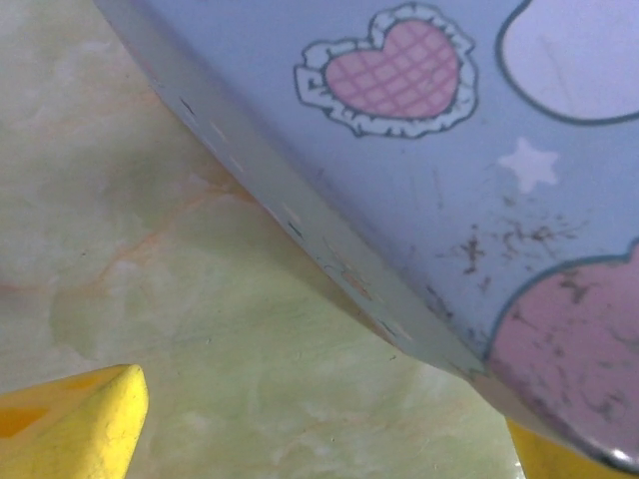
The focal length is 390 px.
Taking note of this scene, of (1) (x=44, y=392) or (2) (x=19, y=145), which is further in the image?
(2) (x=19, y=145)

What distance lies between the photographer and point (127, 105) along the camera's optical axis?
120 mm

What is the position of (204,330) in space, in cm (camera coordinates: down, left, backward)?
(2.5, 3.2, -10.8)

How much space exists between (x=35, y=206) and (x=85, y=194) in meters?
0.015

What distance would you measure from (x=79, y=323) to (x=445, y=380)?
0.102 m

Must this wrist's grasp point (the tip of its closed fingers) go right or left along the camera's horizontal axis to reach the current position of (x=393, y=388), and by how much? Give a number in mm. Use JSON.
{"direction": "right", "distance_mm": 19}

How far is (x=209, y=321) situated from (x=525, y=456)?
83 mm

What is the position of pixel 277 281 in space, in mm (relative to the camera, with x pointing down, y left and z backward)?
(12, 12, -111)

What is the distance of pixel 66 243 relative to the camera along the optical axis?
112 millimetres

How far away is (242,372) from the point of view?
0.349ft

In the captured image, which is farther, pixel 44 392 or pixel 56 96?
pixel 56 96

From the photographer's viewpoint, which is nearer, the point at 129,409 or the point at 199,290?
the point at 129,409

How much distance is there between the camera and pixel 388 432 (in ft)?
0.343

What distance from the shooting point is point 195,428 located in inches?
4.07

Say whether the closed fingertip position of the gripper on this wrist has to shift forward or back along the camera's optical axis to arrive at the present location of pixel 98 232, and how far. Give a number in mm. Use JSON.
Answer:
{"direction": "forward", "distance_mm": 17}

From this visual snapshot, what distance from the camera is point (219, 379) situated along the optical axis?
0.106m

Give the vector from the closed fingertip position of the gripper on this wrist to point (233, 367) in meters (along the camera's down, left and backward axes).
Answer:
(0.005, 0.025, -0.011)

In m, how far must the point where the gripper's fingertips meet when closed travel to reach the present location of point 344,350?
0.015

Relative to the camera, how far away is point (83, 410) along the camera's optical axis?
71mm

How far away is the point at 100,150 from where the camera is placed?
0.117 metres

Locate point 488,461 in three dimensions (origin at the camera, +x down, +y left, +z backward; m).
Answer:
(0.060, -0.045, -0.104)

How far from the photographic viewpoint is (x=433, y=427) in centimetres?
10.5

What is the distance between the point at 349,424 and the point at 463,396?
3.2 centimetres

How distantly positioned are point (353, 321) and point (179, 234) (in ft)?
0.184
